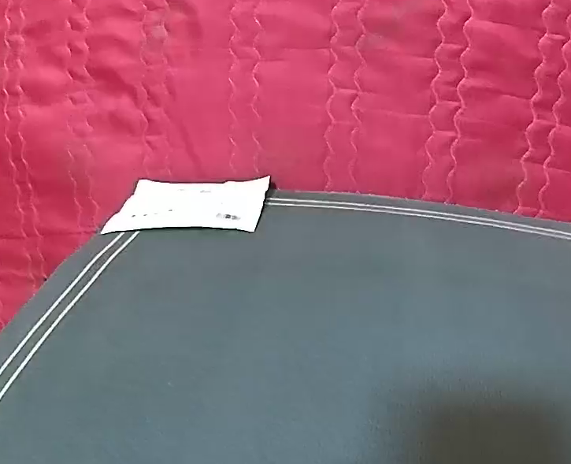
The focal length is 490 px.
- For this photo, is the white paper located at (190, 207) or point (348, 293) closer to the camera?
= point (348, 293)
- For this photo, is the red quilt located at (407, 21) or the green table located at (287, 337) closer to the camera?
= green table
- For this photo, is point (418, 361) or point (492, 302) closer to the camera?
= point (418, 361)
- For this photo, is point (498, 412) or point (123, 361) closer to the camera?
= point (498, 412)
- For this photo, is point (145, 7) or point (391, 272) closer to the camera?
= point (391, 272)
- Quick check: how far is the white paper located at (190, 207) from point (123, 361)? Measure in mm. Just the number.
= 216
